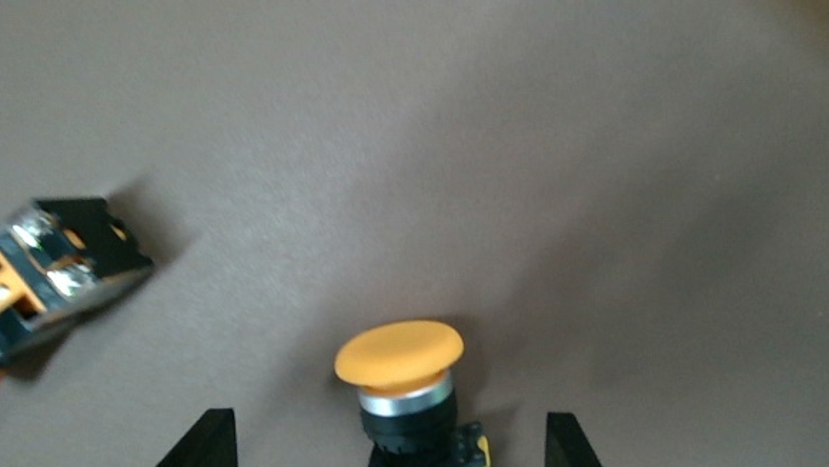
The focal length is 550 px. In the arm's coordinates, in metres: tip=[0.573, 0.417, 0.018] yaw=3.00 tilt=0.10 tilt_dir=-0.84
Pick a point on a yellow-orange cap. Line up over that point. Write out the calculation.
Yellow-orange cap: pixel (405, 354)
Going straight down, the gripper lands at: (396, 429)
Offset right in the image: about 0.004 m
Offset up in the image: about 0.026 m
Image right, in the arm's axes = (cos(yaw), sin(yaw)) = (cos(3.00), sin(3.00)) = (-0.990, 0.141)
Image up, in the arm's axes = (-sin(yaw), cos(yaw)) = (-0.141, -0.990)
Move = offset right * image right + offset up * image up = 0.004 * (-0.990, 0.141) + 0.026 * (-0.141, -0.990) = (-0.008, -0.025) m
Target = tip + move = (0.573, 0.417) + (-0.008, -0.025) = (0.565, 0.392) m
Distance to move = sqrt((-0.008)^2 + (-0.025)^2) = 0.026 m
Lined up before moving (within 0.02 m)? 0.026 >= 0.02, so no
